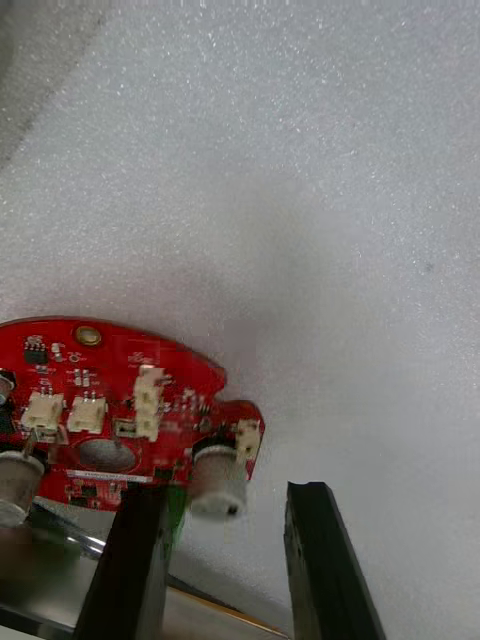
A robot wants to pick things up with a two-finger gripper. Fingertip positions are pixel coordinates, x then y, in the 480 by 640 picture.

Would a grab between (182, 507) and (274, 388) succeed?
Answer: Yes

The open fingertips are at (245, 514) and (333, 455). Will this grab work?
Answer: No

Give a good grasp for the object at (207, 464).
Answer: [[175, 429], [267, 474]]

